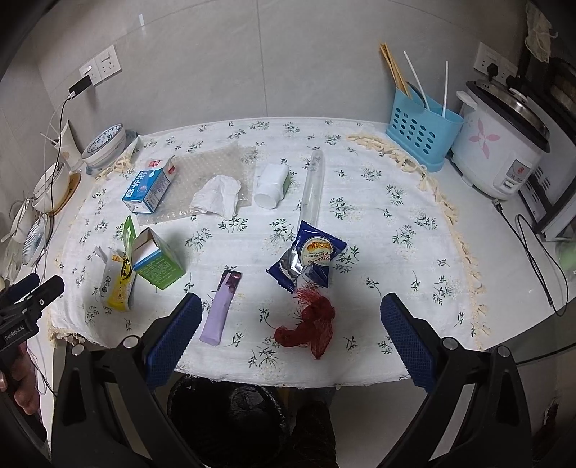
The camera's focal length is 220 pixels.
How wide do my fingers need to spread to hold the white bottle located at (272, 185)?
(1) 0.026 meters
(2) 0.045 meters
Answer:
(2)
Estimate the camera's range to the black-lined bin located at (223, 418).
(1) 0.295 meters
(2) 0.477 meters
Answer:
(2)
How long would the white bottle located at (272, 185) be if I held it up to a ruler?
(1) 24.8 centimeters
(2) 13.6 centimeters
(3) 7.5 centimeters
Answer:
(3)
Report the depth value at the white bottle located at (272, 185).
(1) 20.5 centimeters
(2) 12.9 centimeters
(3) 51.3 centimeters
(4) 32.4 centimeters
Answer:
(4)
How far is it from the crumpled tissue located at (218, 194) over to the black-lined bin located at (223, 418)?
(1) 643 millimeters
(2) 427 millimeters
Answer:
(1)
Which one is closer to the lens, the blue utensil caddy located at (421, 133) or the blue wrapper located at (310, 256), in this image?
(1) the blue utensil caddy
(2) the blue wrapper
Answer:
(2)
